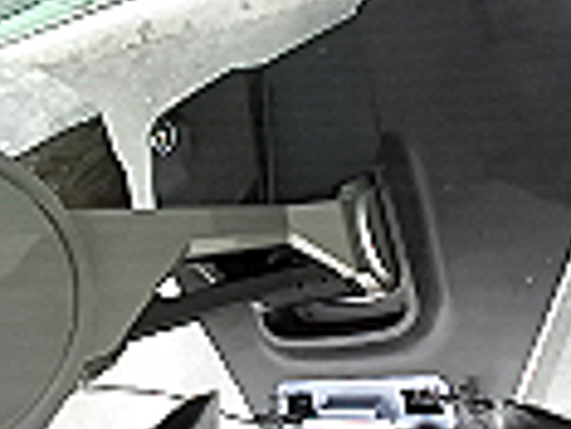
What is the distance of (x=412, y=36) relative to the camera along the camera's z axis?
20.04 inches

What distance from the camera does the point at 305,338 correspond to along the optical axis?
52.1 cm

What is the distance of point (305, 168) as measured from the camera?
2.075 ft

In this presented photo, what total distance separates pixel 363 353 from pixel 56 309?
1.193 feet

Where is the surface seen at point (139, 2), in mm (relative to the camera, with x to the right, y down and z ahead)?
(-403, -588, 1229)

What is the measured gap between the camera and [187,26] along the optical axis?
44.34 inches

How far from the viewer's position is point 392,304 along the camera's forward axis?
45.5 cm

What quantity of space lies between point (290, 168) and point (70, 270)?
47.5 cm

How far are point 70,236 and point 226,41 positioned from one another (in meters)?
0.953

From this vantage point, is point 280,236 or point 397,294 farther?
point 397,294

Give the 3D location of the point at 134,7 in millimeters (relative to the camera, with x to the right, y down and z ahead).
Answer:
(-421, -580, 1242)

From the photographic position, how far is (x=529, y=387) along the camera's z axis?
1.318 ft

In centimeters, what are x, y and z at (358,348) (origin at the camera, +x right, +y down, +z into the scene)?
(8.1, 14.8, 48.6)

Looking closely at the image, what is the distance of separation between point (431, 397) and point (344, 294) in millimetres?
136

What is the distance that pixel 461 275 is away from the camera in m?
0.432

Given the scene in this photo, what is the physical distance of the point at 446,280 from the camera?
0.437 metres

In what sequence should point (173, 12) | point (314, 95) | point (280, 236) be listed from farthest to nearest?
1. point (173, 12)
2. point (314, 95)
3. point (280, 236)

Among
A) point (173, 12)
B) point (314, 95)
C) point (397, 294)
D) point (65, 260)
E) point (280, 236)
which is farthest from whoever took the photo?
point (173, 12)

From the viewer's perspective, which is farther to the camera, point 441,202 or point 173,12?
point 173,12

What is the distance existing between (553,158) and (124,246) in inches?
15.05

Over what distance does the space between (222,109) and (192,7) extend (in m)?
0.536

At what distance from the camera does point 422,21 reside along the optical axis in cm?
50.1

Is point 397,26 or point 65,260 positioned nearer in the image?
point 65,260
